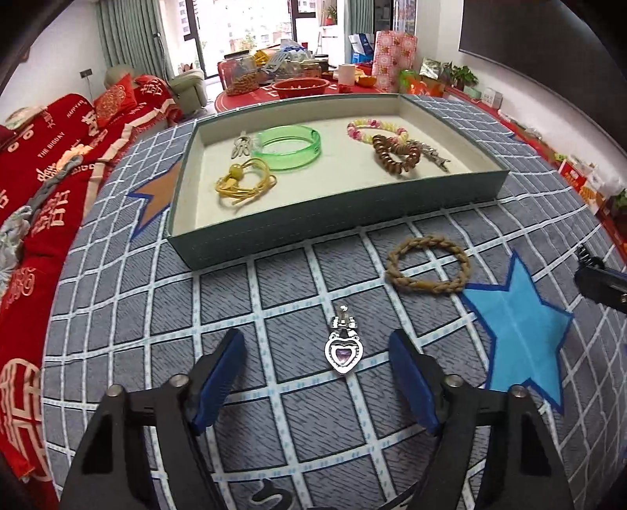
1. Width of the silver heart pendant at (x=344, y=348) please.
Just about 18 mm.
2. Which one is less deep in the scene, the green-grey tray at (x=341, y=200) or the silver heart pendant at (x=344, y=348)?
The silver heart pendant, by the look of it.
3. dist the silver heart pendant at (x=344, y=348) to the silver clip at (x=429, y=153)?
Approximately 214 mm.
